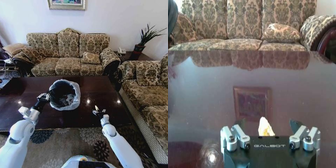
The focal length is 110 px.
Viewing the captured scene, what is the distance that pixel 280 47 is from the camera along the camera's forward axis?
1.166 m

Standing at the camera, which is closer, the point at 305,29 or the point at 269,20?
the point at 305,29

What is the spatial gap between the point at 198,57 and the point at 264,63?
41.5 cm

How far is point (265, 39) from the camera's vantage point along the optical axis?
4.384 ft

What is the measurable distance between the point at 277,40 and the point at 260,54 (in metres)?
0.664

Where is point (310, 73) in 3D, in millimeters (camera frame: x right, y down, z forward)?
(242, -31, 449)

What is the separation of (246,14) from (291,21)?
0.656 meters

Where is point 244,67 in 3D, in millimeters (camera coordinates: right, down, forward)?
(-32, -56, 527)

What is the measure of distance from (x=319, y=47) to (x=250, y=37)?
0.971 metres

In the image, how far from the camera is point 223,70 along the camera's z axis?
0.513 meters

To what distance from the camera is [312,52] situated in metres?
0.736

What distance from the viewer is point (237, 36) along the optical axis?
1749 millimetres

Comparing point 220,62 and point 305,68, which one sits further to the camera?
point 220,62

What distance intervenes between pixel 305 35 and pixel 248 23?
0.849 m

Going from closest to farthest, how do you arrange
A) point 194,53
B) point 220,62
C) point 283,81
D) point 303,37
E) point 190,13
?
point 283,81, point 220,62, point 194,53, point 303,37, point 190,13

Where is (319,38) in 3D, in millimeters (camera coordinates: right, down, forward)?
(654, -334, 1050)

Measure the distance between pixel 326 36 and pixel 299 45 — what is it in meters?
0.261

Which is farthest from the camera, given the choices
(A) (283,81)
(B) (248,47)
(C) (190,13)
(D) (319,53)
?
(C) (190,13)

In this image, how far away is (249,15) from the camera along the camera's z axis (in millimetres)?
1681

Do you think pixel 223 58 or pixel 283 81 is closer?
pixel 283 81

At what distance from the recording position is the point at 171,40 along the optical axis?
144.6cm

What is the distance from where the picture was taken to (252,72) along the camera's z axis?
0.478 m

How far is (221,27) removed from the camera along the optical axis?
70.30 inches
